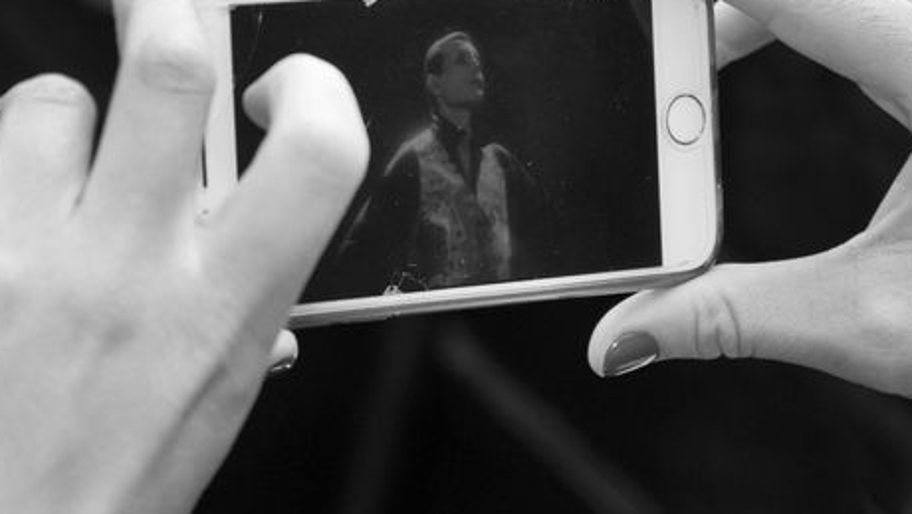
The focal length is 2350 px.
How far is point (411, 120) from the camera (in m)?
0.498
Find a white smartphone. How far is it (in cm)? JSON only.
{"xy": [490, 126], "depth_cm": 50.4}
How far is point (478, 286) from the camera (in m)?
0.500
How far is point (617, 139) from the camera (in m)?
0.514
